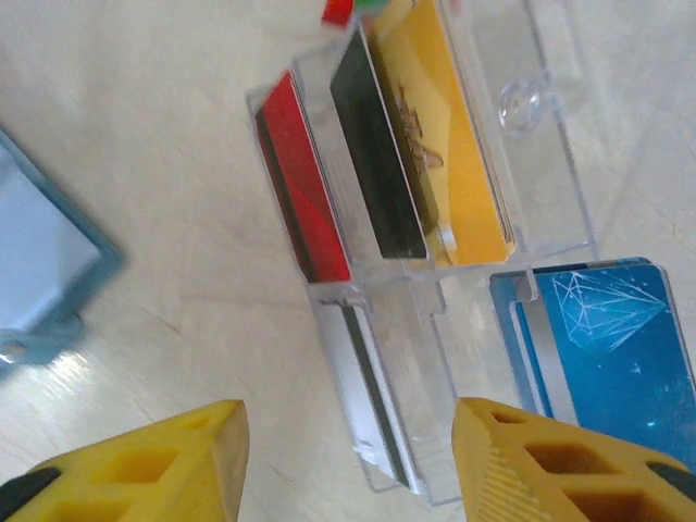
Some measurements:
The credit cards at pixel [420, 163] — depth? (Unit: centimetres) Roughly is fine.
15 centimetres
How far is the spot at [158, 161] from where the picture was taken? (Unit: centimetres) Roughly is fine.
22 centimetres
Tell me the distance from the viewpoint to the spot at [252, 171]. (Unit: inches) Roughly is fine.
9 inches
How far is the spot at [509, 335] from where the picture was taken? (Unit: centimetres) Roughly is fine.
16 centimetres
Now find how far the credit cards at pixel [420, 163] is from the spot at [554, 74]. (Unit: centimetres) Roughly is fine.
13 centimetres
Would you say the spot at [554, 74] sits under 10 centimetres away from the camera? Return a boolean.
false
